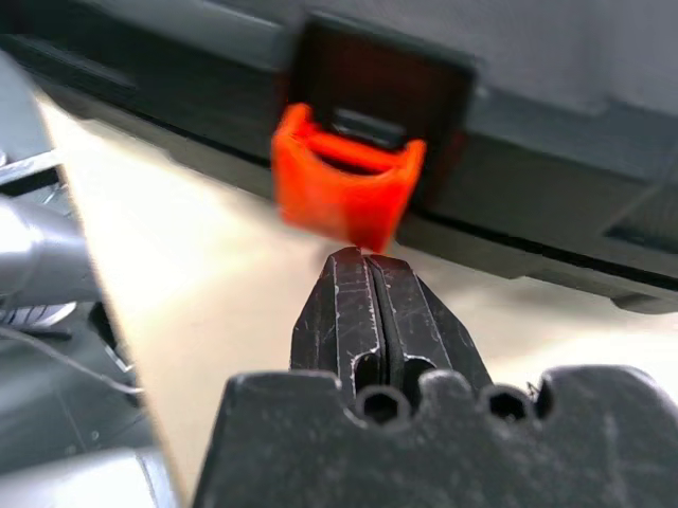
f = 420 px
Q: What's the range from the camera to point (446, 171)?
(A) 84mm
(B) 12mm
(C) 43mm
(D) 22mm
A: (A)
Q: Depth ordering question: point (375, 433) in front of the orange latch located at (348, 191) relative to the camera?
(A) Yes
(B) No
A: (A)
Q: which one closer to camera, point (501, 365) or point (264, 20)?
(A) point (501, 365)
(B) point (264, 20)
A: (B)
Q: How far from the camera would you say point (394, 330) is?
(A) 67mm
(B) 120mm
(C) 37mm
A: (A)
